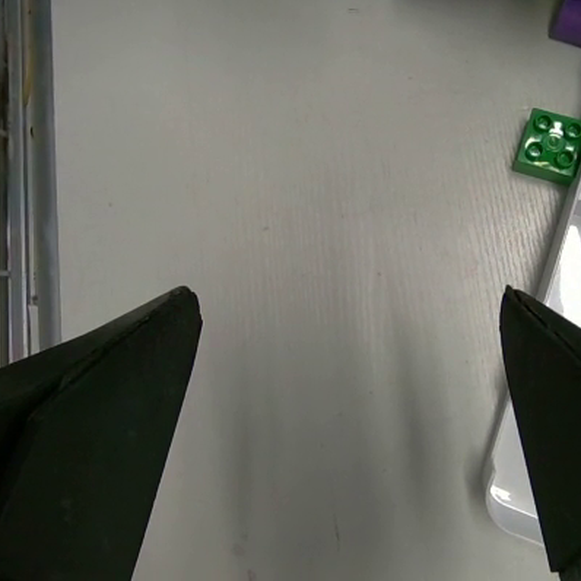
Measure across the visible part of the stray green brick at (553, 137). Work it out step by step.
Real size: about 3.5 cm
Edge pixels: (541, 179), (560, 115)
Apparent size = sqrt((560 - 541)^2 + (179 - 115)^2) = 67 px
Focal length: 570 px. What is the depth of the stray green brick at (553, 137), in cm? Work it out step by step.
Depth = focal length * real size / apparent size = 570 * 3.5 / 67 = 29.8 cm
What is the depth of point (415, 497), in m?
0.301
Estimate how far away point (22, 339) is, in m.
0.351
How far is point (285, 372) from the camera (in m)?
0.321
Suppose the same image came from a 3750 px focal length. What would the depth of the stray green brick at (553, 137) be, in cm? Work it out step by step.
Depth = focal length * real size / apparent size = 3750 * 3.5 / 67 = 195.9 cm
